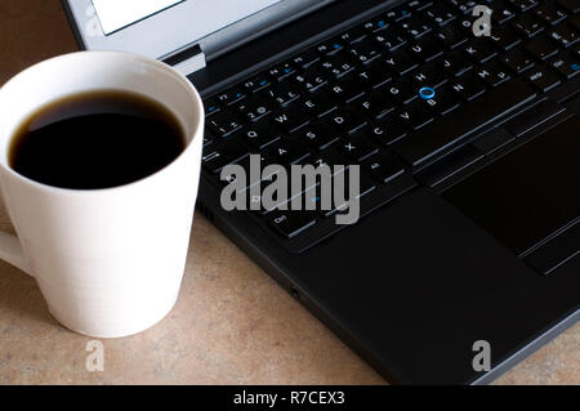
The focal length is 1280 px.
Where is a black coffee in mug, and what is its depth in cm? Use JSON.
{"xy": [97, 141], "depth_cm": 58.9}
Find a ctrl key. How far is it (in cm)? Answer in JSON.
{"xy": [290, 223], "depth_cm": 63.1}
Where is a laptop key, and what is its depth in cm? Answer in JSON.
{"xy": [464, 123], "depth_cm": 68.7}
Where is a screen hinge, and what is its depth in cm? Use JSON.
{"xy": [187, 59], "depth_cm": 69.5}
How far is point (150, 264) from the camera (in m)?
0.580
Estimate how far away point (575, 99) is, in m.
0.708
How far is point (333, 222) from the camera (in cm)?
63.6
